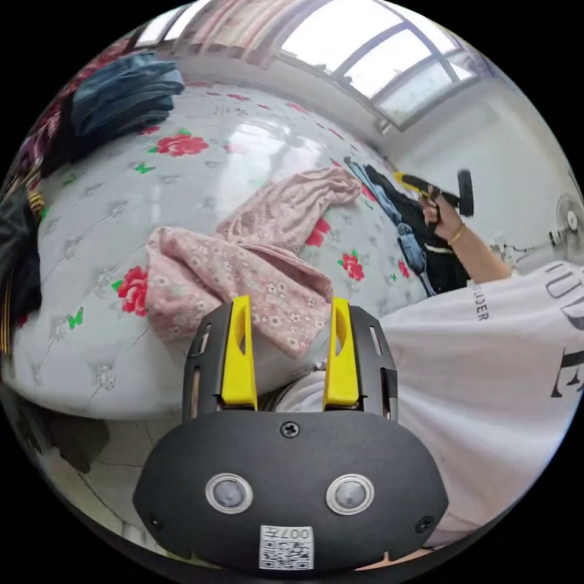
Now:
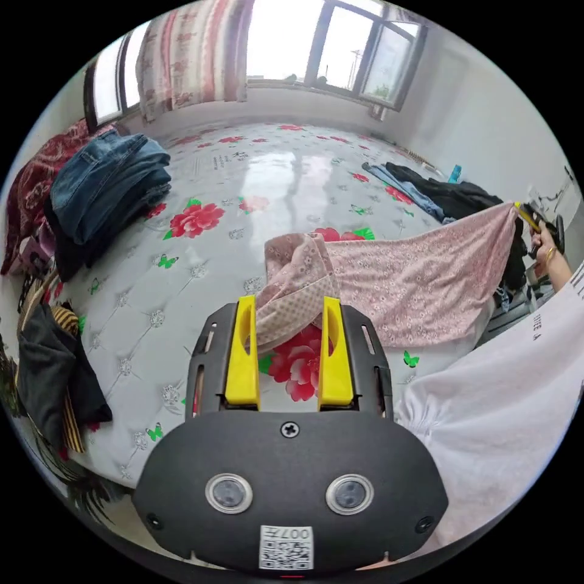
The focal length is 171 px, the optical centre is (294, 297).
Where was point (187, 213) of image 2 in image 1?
[175, 138]
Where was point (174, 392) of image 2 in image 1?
[107, 276]
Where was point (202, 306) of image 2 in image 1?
[162, 206]
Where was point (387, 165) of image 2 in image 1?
[367, 167]
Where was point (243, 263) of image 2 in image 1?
[210, 185]
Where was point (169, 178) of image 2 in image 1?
[171, 108]
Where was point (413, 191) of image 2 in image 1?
[381, 194]
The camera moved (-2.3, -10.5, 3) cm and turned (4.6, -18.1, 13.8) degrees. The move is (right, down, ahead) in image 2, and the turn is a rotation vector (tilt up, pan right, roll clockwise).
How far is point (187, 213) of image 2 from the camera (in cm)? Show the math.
Match in image 1: (175, 138)
Lens distortion: too large to triangulate
Depth: about 37.5 cm
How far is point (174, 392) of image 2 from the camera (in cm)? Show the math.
Match in image 1: (107, 276)
Lens distortion: too large to triangulate
Depth: about 20.6 cm
